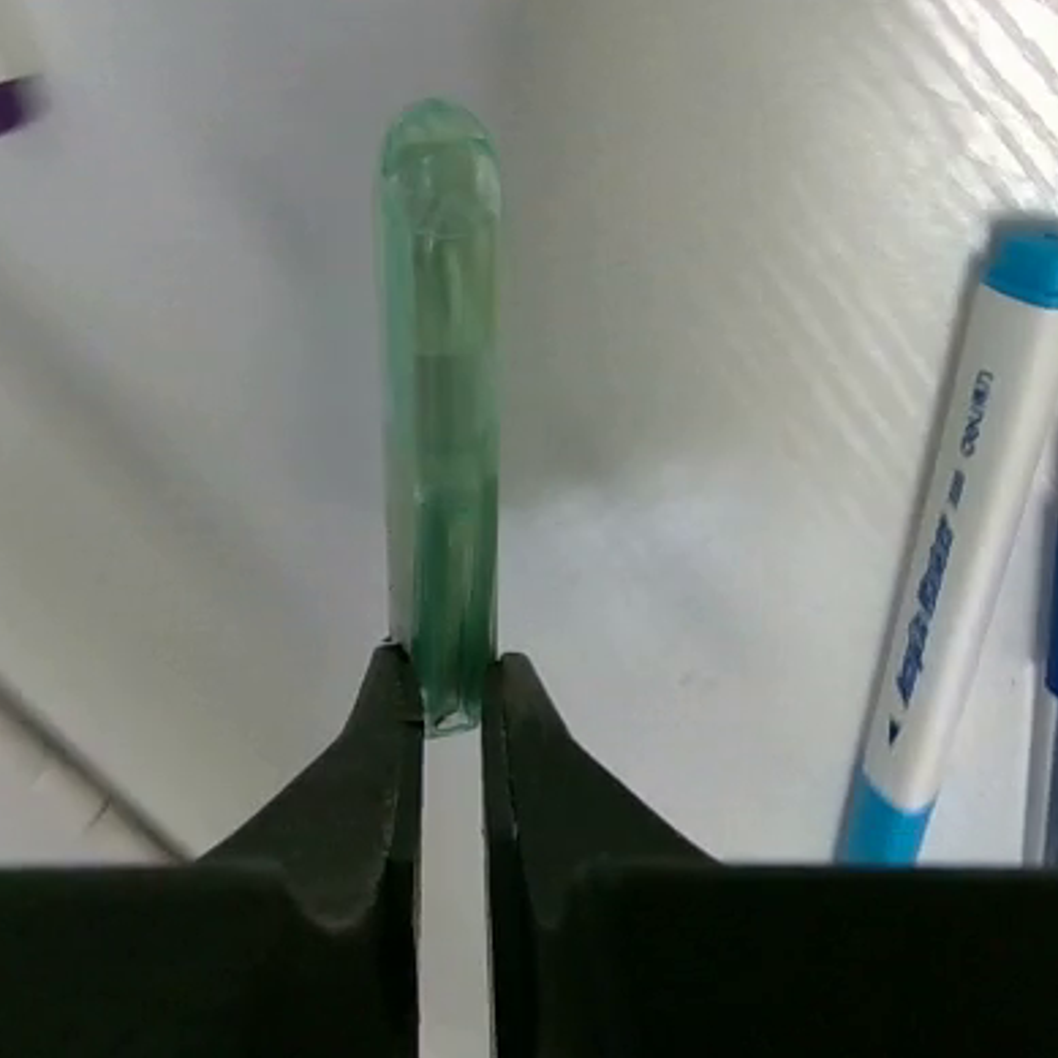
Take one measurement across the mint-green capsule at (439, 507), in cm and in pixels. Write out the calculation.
Actual size ≈ 8.6 cm
Endpoints: (439, 101), (439, 730)
Size in pixels = 730 - 101 = 629 px
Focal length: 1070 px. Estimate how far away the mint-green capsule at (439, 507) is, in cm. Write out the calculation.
Depth = focal length * actual size / size in pixels = 1070 * 8.6 / 629 = 14.6 cm
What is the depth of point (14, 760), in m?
0.23
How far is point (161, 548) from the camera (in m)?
0.20
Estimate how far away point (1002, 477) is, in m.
0.15
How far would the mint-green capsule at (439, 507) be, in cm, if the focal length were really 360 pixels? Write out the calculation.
Depth = focal length * actual size / size in pixels = 360 * 8.6 / 629 = 4.9 cm
